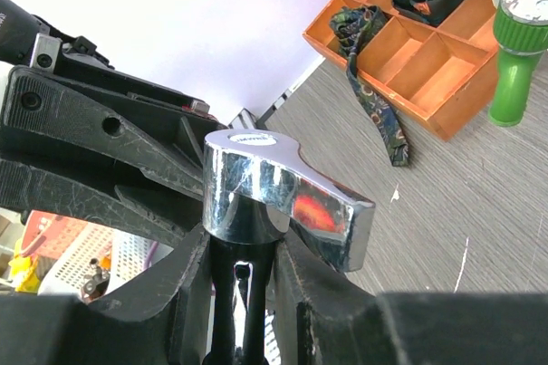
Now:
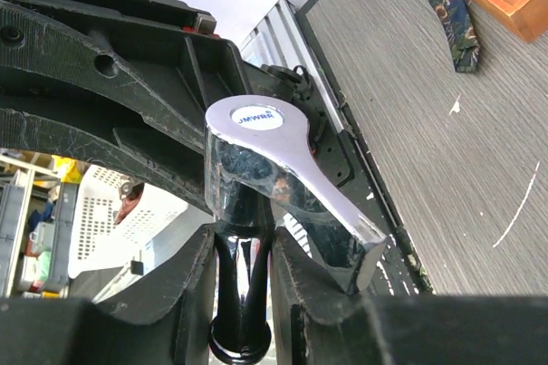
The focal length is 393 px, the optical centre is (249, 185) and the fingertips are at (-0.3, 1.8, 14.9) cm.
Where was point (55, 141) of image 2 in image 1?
[56, 197]
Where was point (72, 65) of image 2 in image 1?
[81, 128]
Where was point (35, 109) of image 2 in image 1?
[41, 166]
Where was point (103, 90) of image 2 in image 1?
[108, 149]
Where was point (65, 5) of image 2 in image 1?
[80, 83]
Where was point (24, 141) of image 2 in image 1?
[25, 197]
